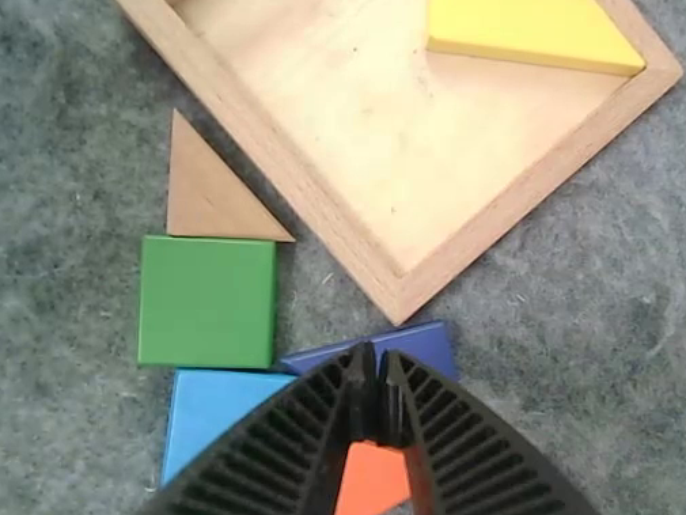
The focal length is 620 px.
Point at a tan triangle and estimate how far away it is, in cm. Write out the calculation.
Location: (211, 199)
Endpoints: (169, 234), (235, 174)
Apparent size = sqrt((235 - 169)**2 + (234 - 174)**2) = 89 px
Real size ~ 2.6 cm
Distance = focal length * real size / apparent size = 620 * 2.6 / 89 = 18.1 cm
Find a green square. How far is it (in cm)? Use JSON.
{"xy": [208, 302], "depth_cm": 17.8}
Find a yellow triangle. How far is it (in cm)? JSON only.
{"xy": [516, 2], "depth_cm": 19.7}
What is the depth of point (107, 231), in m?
0.18
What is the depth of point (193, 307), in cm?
17.8
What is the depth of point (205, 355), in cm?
17.7
